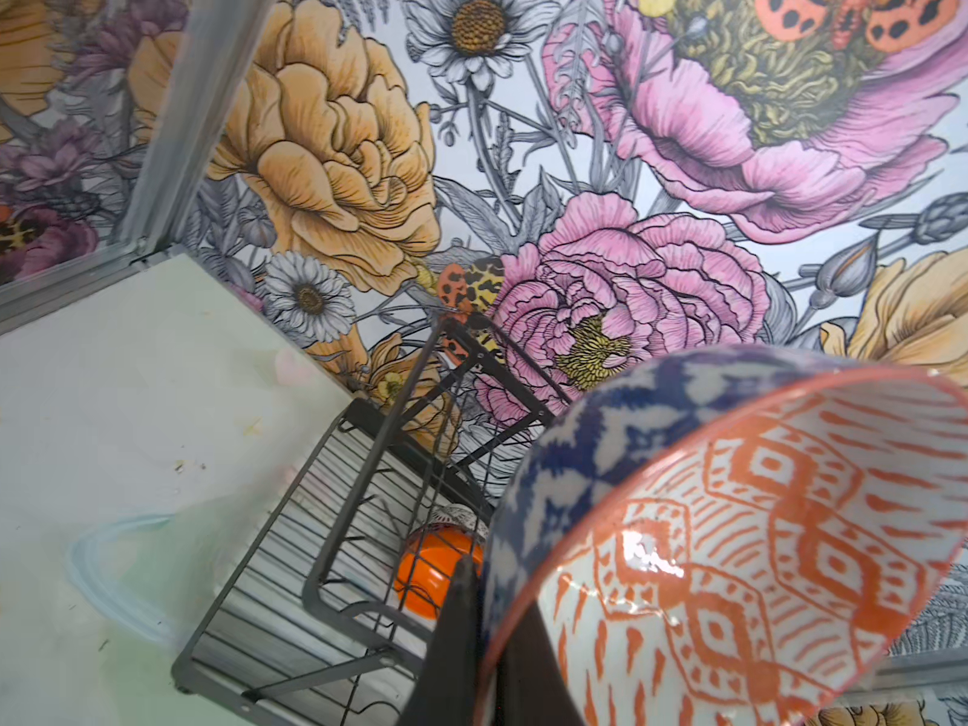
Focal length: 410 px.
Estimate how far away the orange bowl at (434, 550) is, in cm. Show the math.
True size ≈ 9.5 cm
Edges: (406, 595), (465, 532)
Apparent size = sqrt((465 - 406)^2 + (595 - 532)^2) = 86 px
Distance from the camera = focal length * true size / apparent size = 410 * 9.5 / 86 = 45.3 cm
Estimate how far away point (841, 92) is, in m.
0.334
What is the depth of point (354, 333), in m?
0.563
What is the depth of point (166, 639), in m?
0.336
